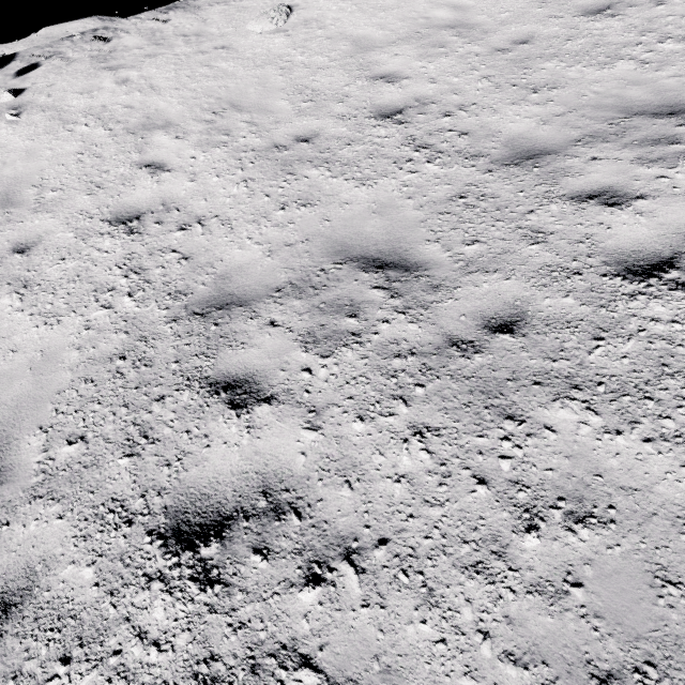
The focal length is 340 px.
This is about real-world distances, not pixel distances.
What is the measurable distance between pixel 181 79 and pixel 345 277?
6158 millimetres

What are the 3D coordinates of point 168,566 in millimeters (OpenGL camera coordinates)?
(-1122, -1446, -2209)

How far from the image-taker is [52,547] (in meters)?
2.41

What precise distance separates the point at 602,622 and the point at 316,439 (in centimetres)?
184

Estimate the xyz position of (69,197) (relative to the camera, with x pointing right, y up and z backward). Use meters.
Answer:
(-3.94, 2.09, -4.94)

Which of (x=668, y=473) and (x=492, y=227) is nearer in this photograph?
(x=668, y=473)

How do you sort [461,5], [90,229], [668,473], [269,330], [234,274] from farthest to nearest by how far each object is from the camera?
1. [461,5]
2. [90,229]
3. [234,274]
4. [269,330]
5. [668,473]

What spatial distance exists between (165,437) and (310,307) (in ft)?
5.57

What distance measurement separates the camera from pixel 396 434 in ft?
8.08

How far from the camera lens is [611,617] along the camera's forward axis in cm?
171

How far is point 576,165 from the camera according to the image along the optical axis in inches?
156

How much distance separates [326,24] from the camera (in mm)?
7188

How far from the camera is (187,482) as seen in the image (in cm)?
252

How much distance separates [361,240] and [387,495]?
108 inches

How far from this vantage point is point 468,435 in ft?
7.79

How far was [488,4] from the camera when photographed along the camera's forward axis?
21.4ft

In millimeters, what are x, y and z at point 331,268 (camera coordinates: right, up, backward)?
(-122, 806, -3709)

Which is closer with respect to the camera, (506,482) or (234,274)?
(506,482)

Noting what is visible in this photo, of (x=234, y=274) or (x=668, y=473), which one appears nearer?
(x=668, y=473)

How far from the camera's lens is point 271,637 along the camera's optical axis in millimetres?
1909

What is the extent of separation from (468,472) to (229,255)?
3437 mm

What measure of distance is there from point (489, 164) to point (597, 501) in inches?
156

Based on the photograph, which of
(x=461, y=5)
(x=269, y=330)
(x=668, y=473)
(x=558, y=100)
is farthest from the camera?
(x=461, y=5)
